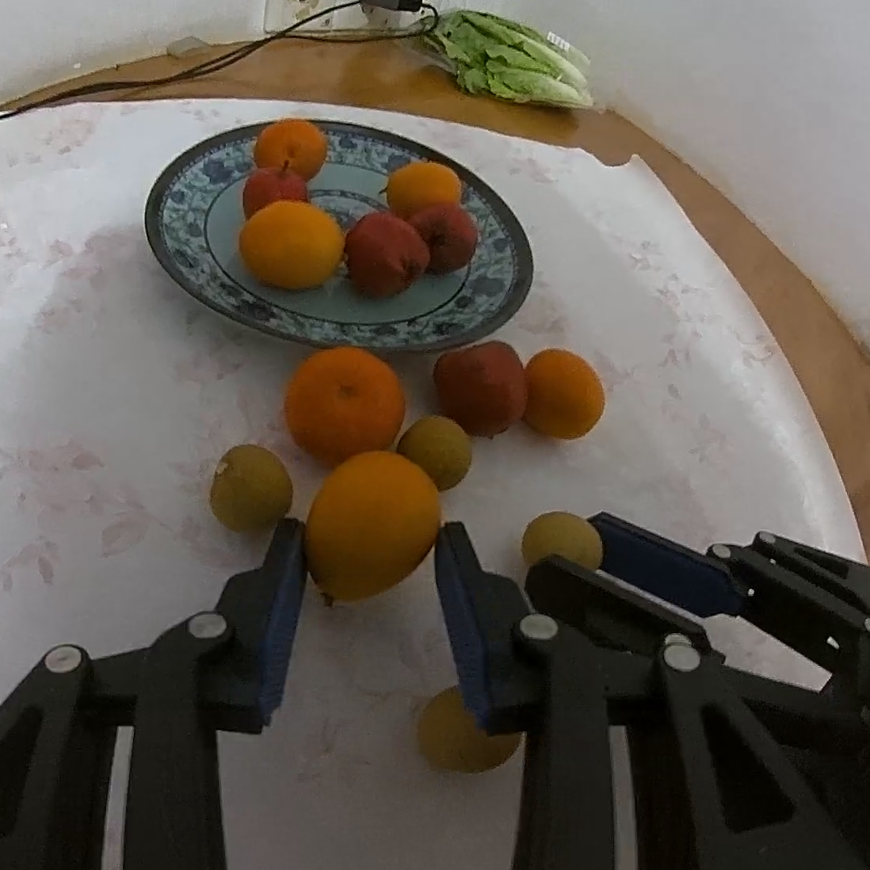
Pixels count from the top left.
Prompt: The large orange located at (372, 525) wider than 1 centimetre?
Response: Yes

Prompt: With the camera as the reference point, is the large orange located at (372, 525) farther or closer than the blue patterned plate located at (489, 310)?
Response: closer

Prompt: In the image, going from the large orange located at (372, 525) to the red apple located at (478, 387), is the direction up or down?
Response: up

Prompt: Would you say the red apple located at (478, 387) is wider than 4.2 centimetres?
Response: No

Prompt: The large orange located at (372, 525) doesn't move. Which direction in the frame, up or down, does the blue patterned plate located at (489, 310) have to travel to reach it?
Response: down

